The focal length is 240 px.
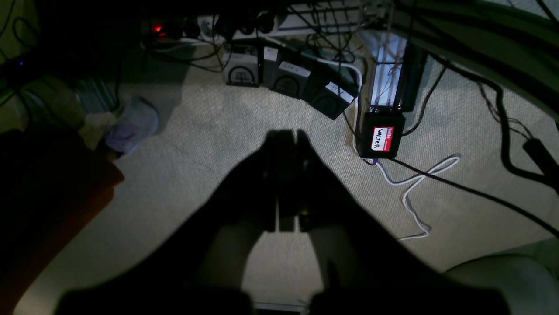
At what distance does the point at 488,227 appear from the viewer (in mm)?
841

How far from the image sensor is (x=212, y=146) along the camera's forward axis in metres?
0.780

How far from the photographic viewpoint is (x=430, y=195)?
0.802 meters

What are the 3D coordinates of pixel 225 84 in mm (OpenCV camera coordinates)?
(-163, -210, 661)

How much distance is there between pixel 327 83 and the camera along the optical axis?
1.985 feet

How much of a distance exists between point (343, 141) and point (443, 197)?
0.410 meters

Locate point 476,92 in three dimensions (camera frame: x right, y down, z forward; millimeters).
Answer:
(502, -175, 612)

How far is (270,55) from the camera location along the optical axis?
0.584 m

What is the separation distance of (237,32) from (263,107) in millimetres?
233

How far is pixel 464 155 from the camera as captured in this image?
0.720 metres

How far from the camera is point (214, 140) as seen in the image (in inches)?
30.05

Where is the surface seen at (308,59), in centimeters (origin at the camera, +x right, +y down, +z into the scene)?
(6.0, -24.6, 58.4)

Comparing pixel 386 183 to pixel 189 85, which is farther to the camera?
pixel 386 183

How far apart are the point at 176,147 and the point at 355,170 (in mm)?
599

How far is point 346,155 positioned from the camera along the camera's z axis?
0.749m

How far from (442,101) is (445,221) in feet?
1.519

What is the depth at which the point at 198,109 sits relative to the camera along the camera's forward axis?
71.1 cm

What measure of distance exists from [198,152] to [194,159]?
0.101 ft

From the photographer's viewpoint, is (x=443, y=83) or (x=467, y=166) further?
(x=467, y=166)

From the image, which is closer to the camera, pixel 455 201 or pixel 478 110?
pixel 478 110

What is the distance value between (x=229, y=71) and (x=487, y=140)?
751 millimetres
